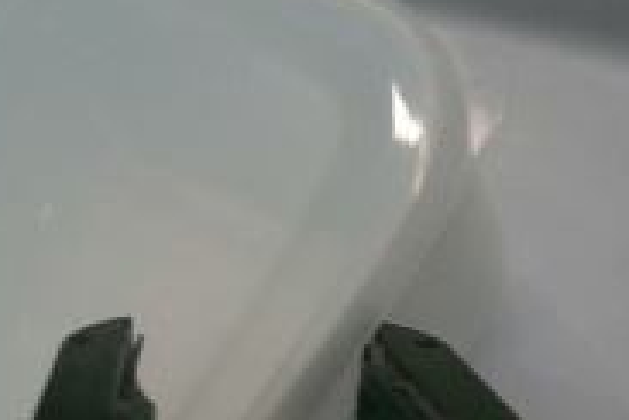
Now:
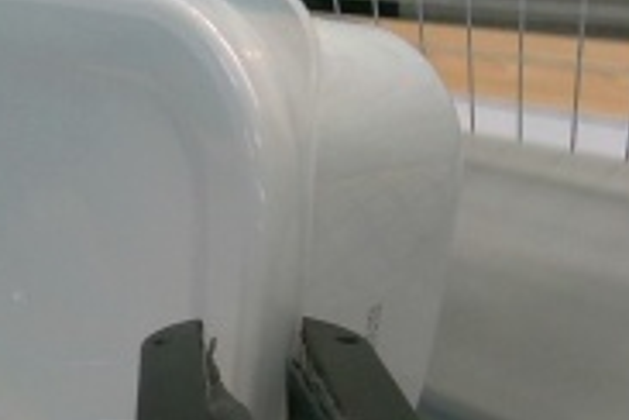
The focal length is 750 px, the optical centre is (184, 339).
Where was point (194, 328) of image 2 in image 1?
moved
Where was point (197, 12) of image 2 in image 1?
moved
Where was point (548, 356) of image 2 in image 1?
out of view
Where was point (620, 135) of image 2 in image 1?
out of view
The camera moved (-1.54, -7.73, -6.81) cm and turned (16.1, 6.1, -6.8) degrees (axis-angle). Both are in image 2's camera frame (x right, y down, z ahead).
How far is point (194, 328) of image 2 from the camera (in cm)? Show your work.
Match in image 1: it moved, so can't triangulate
Estimated depth: about 11.0 cm
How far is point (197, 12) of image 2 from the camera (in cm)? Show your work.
Match in image 1: it moved, so can't triangulate
Estimated depth: about 10.4 cm
